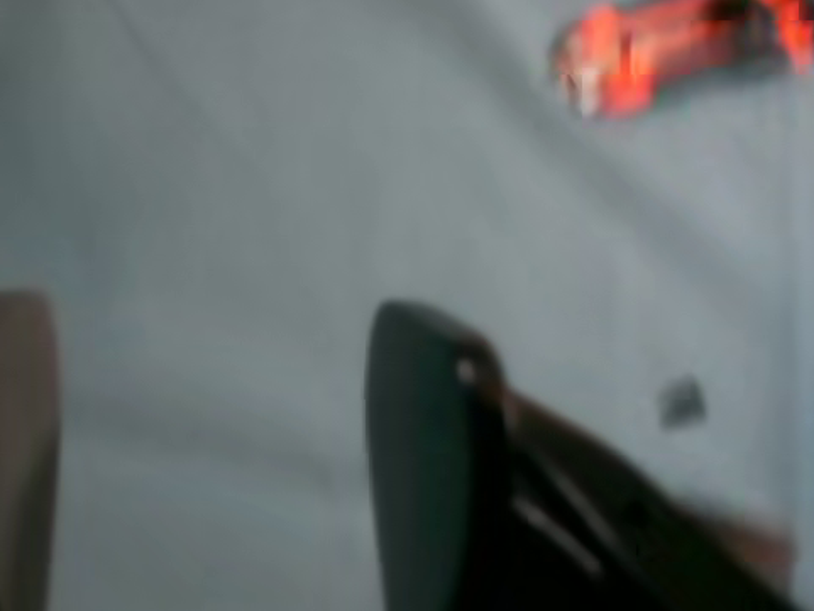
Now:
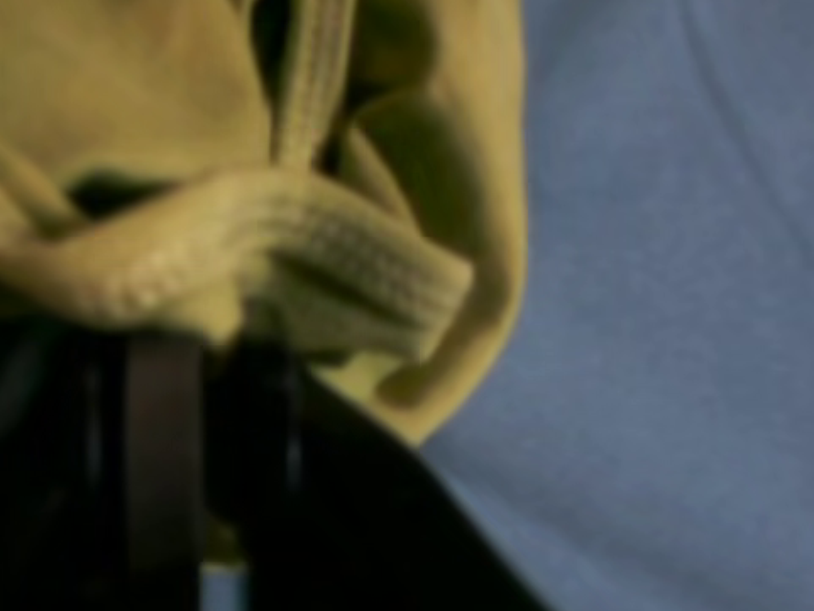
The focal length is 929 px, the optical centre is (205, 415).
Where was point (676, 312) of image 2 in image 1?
[159, 221]
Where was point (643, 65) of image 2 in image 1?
[84, 33]
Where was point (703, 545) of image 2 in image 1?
[226, 394]
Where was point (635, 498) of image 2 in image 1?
[166, 371]
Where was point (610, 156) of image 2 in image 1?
[76, 110]
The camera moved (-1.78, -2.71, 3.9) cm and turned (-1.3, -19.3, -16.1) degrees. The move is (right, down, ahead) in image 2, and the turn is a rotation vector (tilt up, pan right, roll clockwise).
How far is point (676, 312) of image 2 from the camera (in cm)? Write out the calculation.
Same point in image 1: (159, 221)
Lens distortion: small
With the camera's turn undone = (159, 221) rotated by (1.3, 19.3, 16.1) degrees = (539, 229)
Parallax in x = 539 - 676 = -137 px
Pixels from centre = 539 - 205 = 334 px
Depth = (focal length · move right - pixels from centre · move ahead) / parallax = (929 · (-1.78) - 334 · 3.9) / (-137) = (-1653.62 - 1302.6) / (-137) = -2956.22 / (-137) = 21.6 cm
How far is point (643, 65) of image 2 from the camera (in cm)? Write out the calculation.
Same point in image 1: (84, 33)
Lens distortion: small
With the camera's turn undone = (84, 33) rotated by (1.3, 19.3, 16.1) degrees = (517, 21)
Parallax in x = 517 - 643 = -126 px
Pixels from centre = 517 - 205 = 312 px
Depth = (focal length · move right - pixels from centre · move ahead) / parallax = (929 · (-1.78) - 312 · 3.9) / (-126) = (-1653.62 - 1216.8) / (-126) = -2870.42 / (-126) = 22.8 cm
